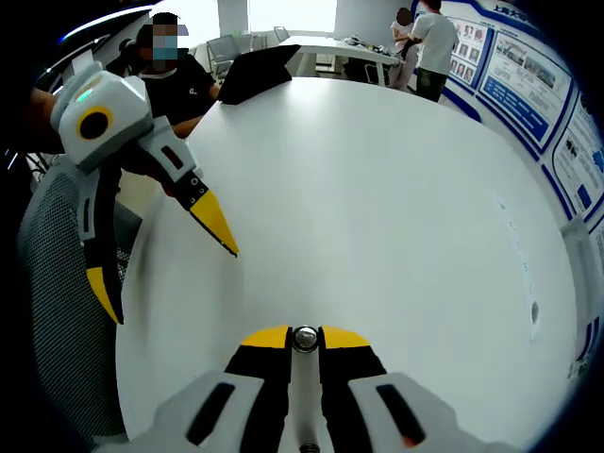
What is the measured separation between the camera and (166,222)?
7.65 inches

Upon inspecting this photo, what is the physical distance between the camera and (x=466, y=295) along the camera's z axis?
0.160m

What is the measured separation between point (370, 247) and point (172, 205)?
9.27 inches

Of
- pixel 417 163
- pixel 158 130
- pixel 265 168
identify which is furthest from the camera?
pixel 417 163

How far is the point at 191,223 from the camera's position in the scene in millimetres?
195

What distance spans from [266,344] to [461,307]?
20.1 cm

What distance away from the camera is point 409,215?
209 millimetres

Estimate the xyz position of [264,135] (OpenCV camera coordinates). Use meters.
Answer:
(-0.064, -0.152, 0.279)

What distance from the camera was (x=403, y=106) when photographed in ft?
1.287

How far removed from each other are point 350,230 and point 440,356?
16.0 cm

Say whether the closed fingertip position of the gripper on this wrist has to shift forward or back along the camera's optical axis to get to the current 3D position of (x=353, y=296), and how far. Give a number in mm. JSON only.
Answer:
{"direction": "forward", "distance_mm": 37}

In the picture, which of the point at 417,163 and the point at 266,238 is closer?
the point at 266,238

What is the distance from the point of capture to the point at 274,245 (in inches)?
7.27

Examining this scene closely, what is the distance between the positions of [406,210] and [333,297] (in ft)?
0.440

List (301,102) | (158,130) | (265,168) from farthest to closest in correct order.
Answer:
(301,102) → (265,168) → (158,130)

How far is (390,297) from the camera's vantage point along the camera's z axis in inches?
6.38

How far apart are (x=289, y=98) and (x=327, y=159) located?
235 mm

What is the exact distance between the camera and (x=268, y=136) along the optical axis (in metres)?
0.277

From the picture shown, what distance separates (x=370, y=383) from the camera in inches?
2.00

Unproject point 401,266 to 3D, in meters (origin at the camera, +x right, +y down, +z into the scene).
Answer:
(0.094, 0.033, 0.178)

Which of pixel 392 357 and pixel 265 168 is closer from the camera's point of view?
pixel 392 357

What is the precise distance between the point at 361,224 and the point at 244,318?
0.473 feet

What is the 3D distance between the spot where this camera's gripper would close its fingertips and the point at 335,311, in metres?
0.037

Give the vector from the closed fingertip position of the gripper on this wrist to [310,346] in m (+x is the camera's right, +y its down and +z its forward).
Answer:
(-0.001, 0.004, -0.024)

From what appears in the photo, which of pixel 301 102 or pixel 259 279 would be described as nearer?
pixel 259 279

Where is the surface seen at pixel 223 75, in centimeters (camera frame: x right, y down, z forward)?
(-93.3, -178.5, 157.8)

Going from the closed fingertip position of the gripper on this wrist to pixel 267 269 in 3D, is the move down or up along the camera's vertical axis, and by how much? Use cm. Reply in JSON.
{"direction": "up", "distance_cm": 2.9}
